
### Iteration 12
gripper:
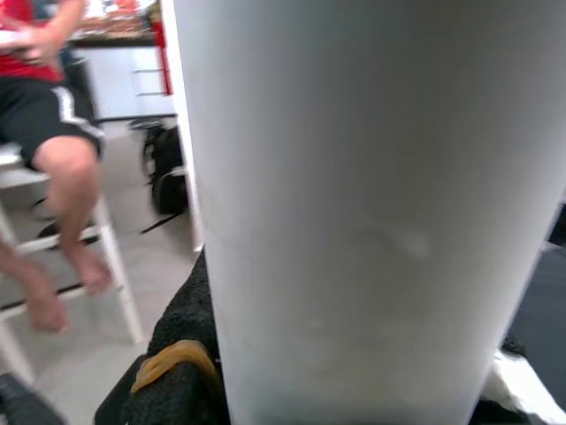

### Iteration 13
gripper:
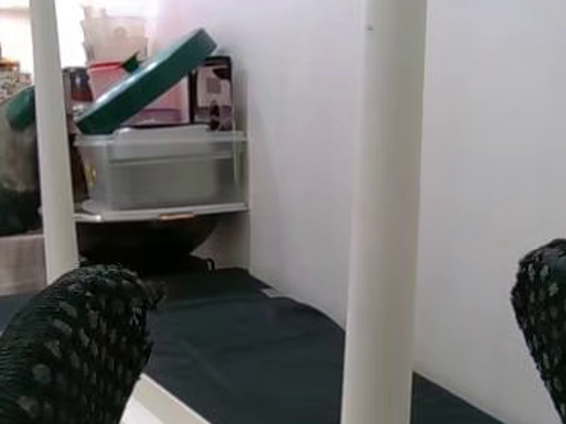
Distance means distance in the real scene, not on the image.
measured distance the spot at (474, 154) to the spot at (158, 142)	60.1 centimetres
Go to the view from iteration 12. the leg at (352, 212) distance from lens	5.0 centimetres
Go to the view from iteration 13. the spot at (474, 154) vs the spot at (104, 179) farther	the spot at (104, 179)
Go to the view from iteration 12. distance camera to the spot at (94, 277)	99.4 centimetres
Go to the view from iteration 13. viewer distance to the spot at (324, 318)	81.8 centimetres
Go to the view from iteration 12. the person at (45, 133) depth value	86.6 centimetres
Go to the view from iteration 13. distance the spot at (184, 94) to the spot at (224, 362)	64.1 centimetres
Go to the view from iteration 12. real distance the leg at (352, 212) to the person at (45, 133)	102.4 centimetres
